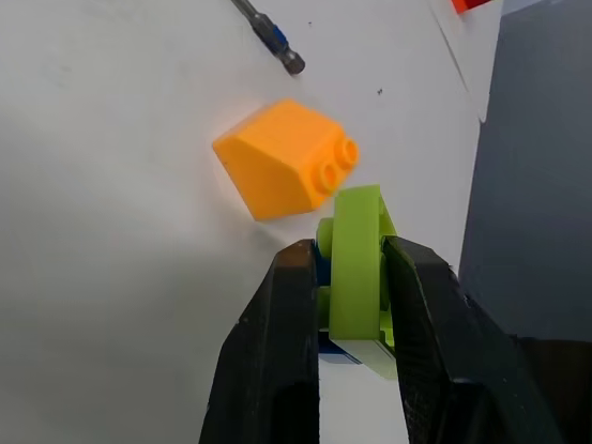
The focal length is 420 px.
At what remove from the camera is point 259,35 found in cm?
17.4

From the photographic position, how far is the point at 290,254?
85 mm

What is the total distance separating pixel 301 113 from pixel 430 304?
103 millimetres

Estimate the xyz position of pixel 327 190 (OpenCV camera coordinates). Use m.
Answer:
(0.011, -0.011, 0.144)

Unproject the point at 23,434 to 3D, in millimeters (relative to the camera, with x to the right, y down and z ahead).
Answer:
(-64, 50, 100)

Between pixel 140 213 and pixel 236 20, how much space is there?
0.299 ft

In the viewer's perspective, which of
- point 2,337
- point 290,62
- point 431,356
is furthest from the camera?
point 290,62

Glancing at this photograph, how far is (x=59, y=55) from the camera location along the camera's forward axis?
115 mm

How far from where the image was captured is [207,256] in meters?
0.146

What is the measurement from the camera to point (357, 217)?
93 mm

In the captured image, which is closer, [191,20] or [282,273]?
[282,273]

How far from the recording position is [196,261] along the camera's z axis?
0.468 ft

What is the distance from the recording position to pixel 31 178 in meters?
0.108

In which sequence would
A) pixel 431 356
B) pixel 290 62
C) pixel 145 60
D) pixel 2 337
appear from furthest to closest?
pixel 290 62, pixel 145 60, pixel 2 337, pixel 431 356

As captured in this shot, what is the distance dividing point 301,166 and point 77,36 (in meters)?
0.075

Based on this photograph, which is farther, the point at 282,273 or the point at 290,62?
the point at 290,62

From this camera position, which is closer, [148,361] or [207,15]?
[148,361]

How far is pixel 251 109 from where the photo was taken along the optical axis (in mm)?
171

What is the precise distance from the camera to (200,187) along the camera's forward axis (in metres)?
0.148

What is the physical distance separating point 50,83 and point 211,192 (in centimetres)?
5.9

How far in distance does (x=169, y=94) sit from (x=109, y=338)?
0.079 m

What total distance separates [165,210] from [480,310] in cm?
10.1

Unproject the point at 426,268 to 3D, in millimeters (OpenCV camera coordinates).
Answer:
(23, 8, 75)
